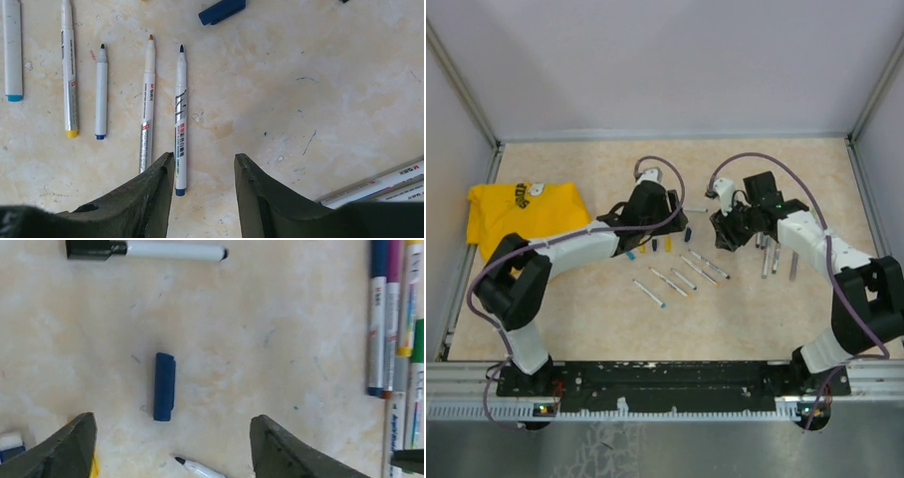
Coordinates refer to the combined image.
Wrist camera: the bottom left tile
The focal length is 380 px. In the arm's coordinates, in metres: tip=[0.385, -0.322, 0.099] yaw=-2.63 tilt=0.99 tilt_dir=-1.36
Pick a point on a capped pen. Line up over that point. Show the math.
Capped pen: at (394, 309)
Where the gripper would land: (118, 415)
Error right in the picture ≈ 0.237 m
Error up in the picture ≈ 0.084 m
Picture right, in the arm's axes = (cos(yaw), sin(yaw)) = (cos(-2.63), sin(-2.63)) = (-0.872, -0.490)
Picture up, in the arm's axes = (-sin(yaw), cos(yaw)) = (0.490, -0.872)
Move = error right × picture right + error up × picture up = 0.237 × (-0.872, -0.490) + 0.084 × (0.490, -0.872) = (-0.166, -0.189) m
Target = tip + move = (0.385, -0.322) + (-0.166, -0.189) = (0.219, -0.511) m
Distance to move = √((-0.166)² + (-0.189)²) = 0.252 m
Lined up already (within 0.02 m)? 0.252 ≥ 0.02, so no
